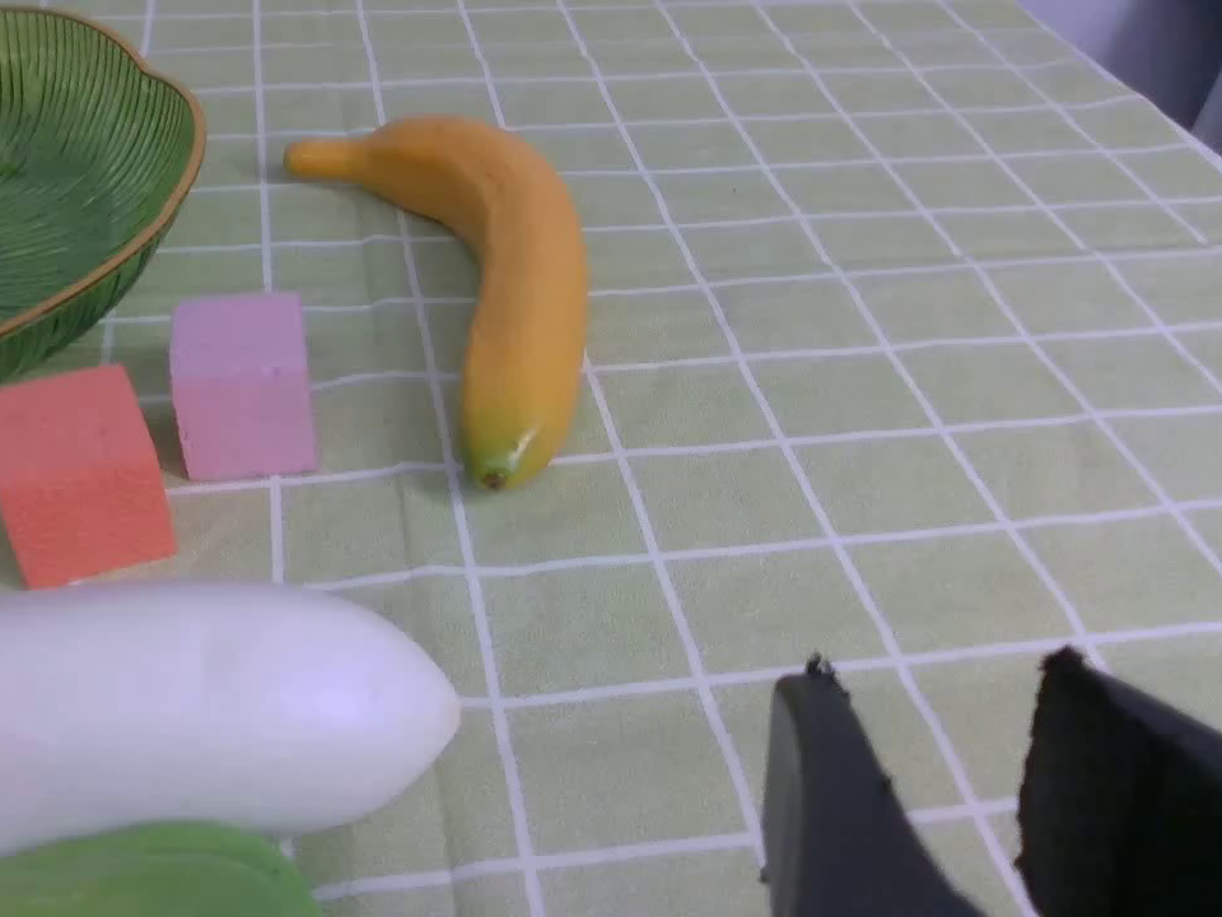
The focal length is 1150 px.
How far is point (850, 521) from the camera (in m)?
0.305
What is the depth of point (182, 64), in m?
0.494
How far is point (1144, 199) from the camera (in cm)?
43.5
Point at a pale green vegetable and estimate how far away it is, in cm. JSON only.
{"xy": [70, 874], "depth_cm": 19.6}
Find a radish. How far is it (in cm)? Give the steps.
Pixel: (82, 727)
Edge pixels: (75, 586), (101, 830)
Span in pixels = sqrt((101 - 75)^2 + (830 - 586)^2) = 245 px
Physical span: about 4.5 cm
Depth = focal length * physical span / span in pixels = 1150 * 4.5 / 245 = 21.1 cm
